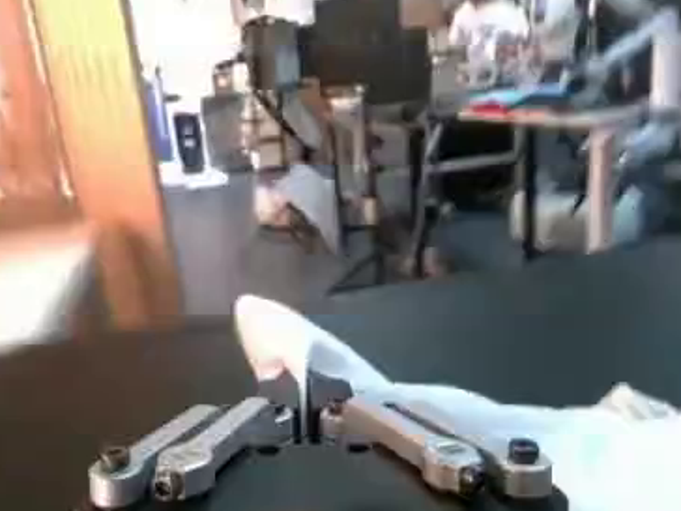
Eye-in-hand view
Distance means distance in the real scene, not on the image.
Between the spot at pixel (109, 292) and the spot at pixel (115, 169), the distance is 251mm.
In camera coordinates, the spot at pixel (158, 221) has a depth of 1040mm.
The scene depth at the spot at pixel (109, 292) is 1155mm.
